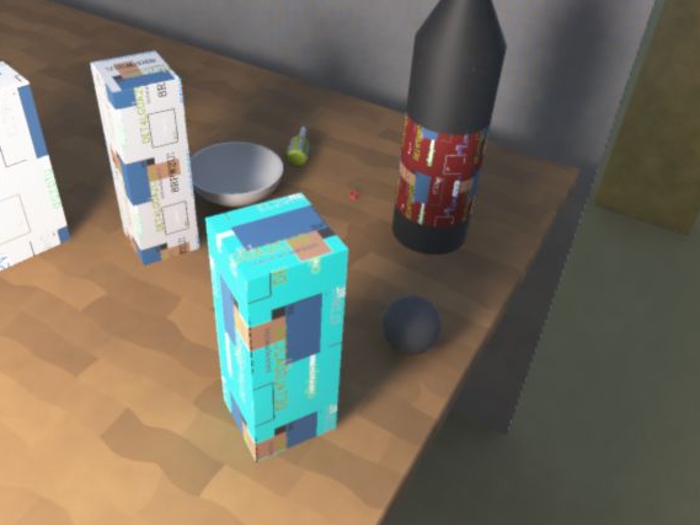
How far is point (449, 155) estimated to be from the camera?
69.2 centimetres

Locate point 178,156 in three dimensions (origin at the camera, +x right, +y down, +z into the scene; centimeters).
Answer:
(-16.8, -10.4, 67.9)

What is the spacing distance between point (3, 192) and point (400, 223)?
41.0 cm

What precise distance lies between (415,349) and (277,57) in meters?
0.771

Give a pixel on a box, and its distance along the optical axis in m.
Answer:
[148, 154], 0.659 m

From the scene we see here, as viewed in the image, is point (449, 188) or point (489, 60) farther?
point (449, 188)

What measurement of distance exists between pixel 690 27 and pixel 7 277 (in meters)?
1.719

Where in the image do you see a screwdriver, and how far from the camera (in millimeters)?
(298, 149), 880 millimeters

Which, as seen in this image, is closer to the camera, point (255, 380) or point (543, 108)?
point (255, 380)

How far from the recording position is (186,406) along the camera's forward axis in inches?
23.84

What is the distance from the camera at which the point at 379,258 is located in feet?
2.522

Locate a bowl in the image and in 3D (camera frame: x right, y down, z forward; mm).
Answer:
(235, 172), at (-144, -113, 870)

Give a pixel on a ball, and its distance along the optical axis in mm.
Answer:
(411,325), 627 mm

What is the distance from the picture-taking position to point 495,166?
0.924 m

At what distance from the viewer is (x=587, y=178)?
1069 mm

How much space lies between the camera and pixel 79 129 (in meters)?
0.936

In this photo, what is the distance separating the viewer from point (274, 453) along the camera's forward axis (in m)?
0.573

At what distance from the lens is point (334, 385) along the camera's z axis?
55.5cm

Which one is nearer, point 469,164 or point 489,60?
point 489,60

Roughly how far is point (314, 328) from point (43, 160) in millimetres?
373

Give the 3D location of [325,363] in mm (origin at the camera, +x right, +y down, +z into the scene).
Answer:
(-19, 77, 531)
